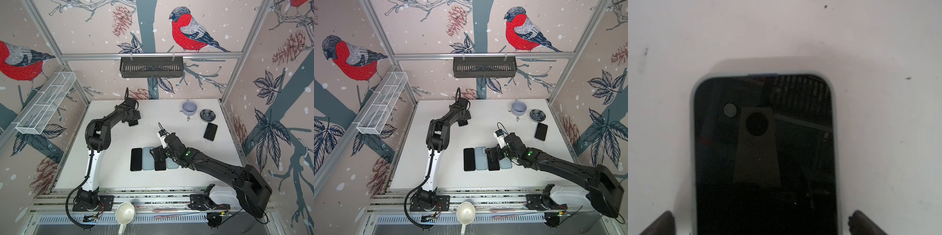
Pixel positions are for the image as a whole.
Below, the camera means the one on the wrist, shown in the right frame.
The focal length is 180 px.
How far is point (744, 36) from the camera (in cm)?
10.0
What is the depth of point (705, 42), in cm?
9.9
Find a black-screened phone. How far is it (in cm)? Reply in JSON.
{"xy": [764, 169], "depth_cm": 8.9}
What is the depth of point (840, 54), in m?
0.103
